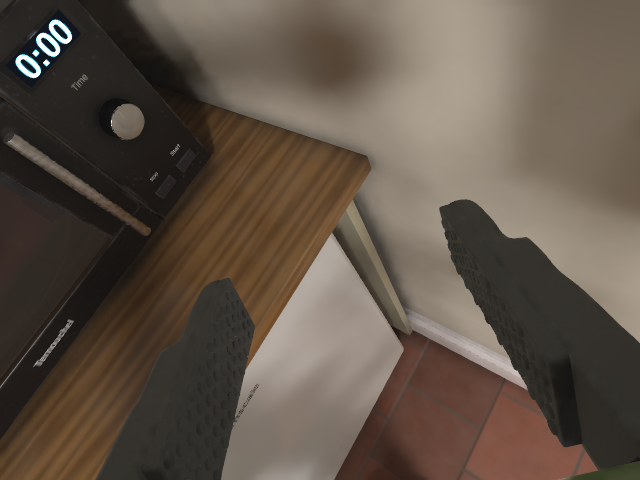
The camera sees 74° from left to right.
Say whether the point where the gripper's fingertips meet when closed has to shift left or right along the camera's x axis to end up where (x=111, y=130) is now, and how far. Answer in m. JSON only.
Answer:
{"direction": "left", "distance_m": 0.226}

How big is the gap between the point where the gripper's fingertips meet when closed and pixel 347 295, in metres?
0.586

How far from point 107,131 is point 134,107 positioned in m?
0.038

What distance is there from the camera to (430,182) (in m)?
0.508

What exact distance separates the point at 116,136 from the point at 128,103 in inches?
1.46

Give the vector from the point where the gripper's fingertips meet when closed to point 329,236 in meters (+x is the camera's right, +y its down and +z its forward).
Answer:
(0.006, -0.013, 0.441)

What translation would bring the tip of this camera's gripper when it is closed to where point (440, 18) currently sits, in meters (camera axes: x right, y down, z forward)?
(0.079, -0.165, 0.154)

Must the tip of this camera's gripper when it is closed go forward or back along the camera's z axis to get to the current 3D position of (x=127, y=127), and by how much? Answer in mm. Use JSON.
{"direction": "forward", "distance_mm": 308}

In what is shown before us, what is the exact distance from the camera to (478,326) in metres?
0.946

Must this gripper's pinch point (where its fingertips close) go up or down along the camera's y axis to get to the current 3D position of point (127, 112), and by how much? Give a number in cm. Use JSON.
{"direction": "up", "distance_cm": 14.3}

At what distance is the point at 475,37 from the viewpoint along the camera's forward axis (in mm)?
298

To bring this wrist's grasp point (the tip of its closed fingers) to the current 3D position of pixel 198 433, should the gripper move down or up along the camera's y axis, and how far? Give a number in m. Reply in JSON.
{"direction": "down", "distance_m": 0.036}

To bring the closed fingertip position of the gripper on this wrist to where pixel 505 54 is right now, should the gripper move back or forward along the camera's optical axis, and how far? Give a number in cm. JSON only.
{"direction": "forward", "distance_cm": 15.0}

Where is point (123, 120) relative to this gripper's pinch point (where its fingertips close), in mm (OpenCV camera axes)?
(-215, -134, 302)

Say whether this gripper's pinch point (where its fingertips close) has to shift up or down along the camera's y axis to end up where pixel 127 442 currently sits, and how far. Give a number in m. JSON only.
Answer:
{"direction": "down", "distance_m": 0.033}

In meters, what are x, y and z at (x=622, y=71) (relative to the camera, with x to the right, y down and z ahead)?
(0.186, -0.104, 0.261)

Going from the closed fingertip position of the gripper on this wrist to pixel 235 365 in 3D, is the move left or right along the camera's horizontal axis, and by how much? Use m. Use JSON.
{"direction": "left", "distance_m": 0.032}

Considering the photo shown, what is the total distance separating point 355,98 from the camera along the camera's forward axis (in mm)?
442

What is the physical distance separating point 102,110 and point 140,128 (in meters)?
0.040

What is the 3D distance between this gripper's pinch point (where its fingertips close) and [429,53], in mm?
256
